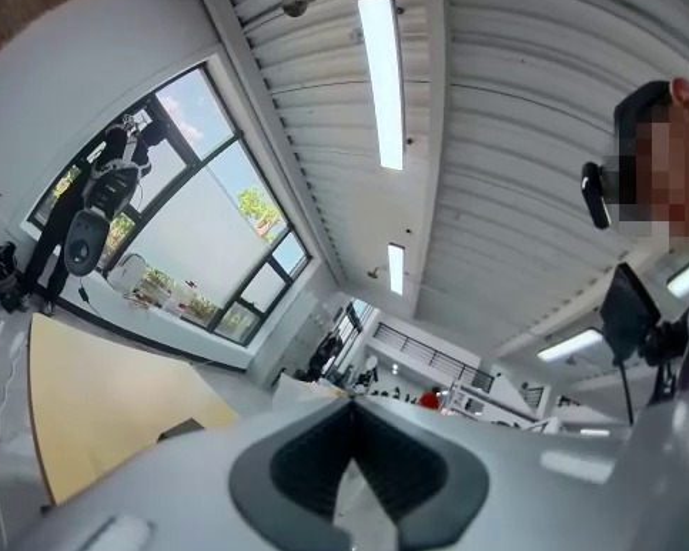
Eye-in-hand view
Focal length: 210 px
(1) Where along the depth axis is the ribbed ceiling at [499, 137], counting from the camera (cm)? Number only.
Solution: 121.3
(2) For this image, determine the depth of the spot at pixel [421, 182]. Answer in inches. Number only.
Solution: 76.8
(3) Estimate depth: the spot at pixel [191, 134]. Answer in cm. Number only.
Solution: 179.3
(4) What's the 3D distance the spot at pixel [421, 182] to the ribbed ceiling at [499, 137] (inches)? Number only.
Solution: 32.5
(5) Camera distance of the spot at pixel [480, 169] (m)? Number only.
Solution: 1.501
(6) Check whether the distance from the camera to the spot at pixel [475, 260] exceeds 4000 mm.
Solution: no
